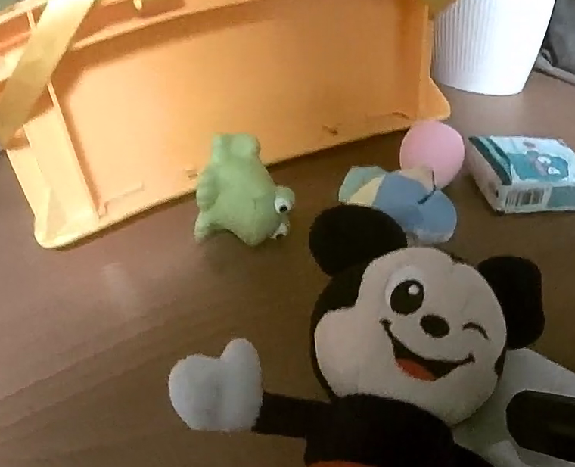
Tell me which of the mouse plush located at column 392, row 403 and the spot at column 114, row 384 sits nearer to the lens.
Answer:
mouse plush located at column 392, row 403
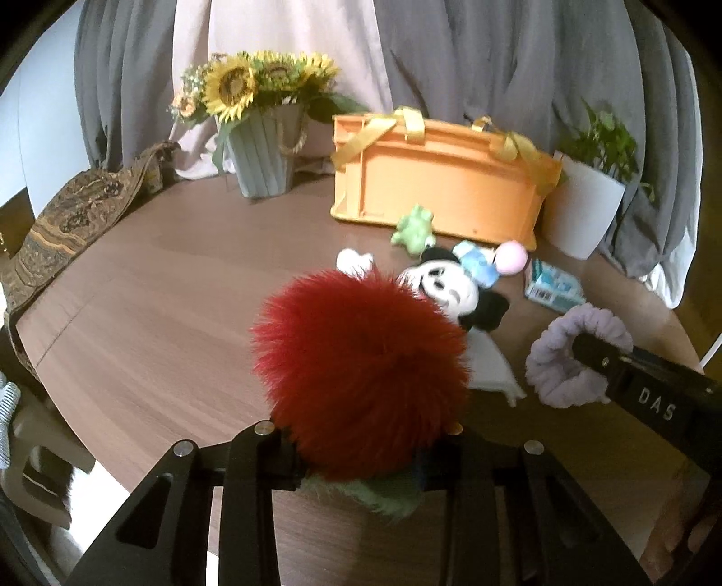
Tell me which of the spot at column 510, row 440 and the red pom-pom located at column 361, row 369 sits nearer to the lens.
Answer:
red pom-pom located at column 361, row 369
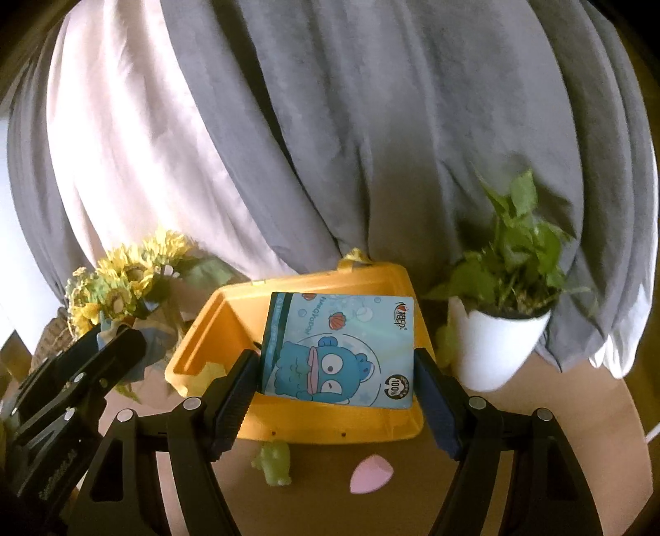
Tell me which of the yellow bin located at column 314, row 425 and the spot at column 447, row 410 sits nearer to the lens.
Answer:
spot at column 447, row 410
